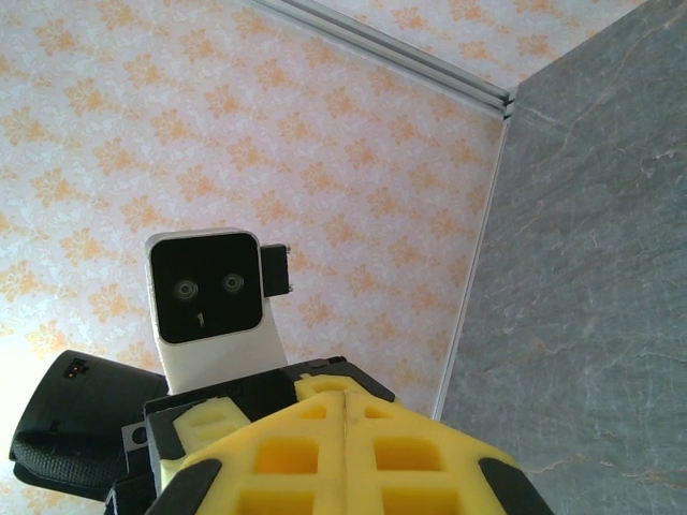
depth at the surface at (499, 222)	65.9 cm
the surface at (66, 50) camera distance	62.2 cm
depth reading for the surface at (149, 344)	64.0 cm
Euclidean distance the surface at (66, 50) to the surface at (149, 344)	45.9 cm
